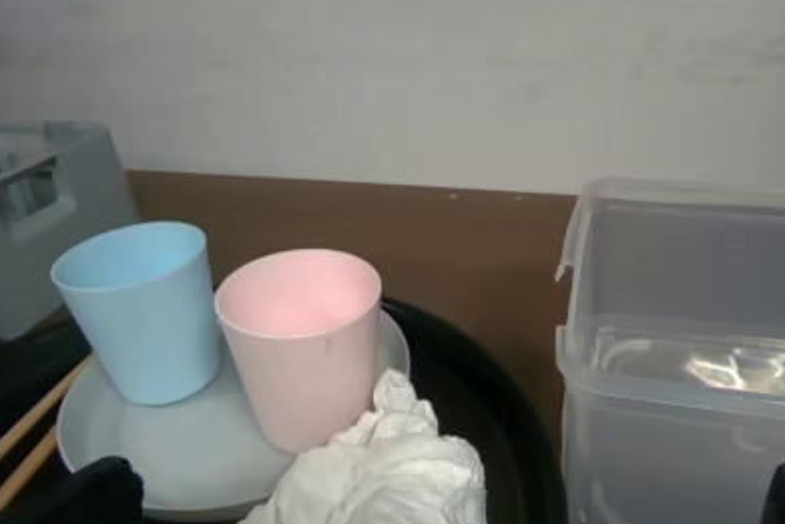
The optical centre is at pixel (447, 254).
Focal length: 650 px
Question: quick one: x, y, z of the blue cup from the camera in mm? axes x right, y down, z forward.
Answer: (-145, 19, 321)

